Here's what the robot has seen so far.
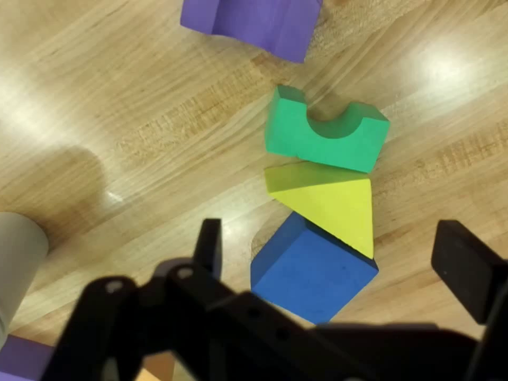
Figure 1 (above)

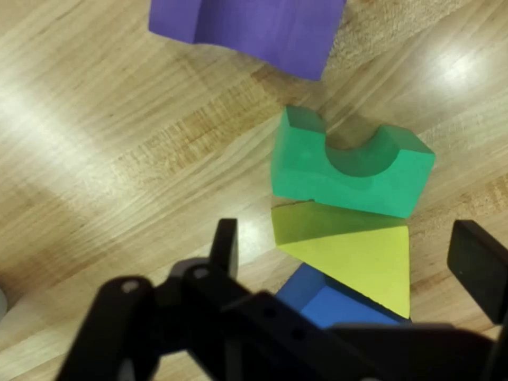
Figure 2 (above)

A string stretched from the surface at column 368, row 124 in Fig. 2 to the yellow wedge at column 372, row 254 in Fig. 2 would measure 0.072 meters.
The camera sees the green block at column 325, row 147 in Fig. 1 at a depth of 0.255 meters.
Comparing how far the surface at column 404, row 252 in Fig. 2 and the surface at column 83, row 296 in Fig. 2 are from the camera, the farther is the surface at column 83, row 296 in Fig. 2.
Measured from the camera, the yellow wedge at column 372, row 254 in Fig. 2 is 0.211 meters away.
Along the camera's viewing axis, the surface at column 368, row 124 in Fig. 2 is 0.214 meters out.
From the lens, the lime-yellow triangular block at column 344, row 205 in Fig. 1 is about 0.276 meters away.
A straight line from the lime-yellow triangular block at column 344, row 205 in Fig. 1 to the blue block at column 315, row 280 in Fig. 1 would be 0.071 meters long.
